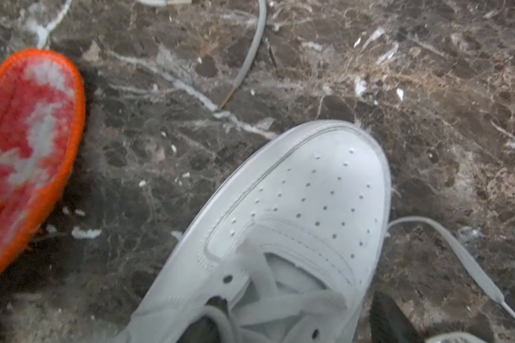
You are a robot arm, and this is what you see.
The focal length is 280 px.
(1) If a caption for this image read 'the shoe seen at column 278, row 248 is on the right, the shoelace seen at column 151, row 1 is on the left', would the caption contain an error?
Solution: no
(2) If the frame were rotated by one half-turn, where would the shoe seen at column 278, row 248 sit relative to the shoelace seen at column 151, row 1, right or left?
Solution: left
